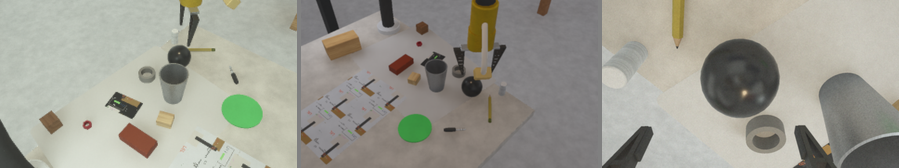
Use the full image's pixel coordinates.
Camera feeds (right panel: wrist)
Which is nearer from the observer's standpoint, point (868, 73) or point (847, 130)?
point (847, 130)

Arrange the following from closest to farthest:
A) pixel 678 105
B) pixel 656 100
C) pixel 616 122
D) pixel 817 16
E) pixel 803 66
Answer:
1. pixel 817 16
2. pixel 803 66
3. pixel 678 105
4. pixel 656 100
5. pixel 616 122

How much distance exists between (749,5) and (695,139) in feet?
3.925

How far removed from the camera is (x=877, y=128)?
0.152 metres

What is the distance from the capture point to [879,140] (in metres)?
0.206

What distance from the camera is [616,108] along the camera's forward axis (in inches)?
44.28

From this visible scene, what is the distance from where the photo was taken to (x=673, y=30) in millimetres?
187

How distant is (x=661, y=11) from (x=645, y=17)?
16mm

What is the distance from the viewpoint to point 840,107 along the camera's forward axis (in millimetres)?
188

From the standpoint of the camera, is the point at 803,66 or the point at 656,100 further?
the point at 656,100

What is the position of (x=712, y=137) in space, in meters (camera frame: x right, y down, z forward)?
(-0.049, 0.068, 0.278)

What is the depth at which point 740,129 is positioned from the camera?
27.0cm

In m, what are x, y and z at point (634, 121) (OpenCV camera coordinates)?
(-0.626, 0.203, 1.181)

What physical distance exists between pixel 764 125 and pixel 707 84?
10.3 centimetres

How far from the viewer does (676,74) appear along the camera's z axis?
0.733 feet

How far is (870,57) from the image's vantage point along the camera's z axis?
0.704ft

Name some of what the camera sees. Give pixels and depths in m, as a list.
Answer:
- ball (740, 78): 0.153 m
- cup (859, 123): 0.162 m
- cylinder (624, 64): 0.172 m

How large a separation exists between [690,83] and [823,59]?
137 millimetres
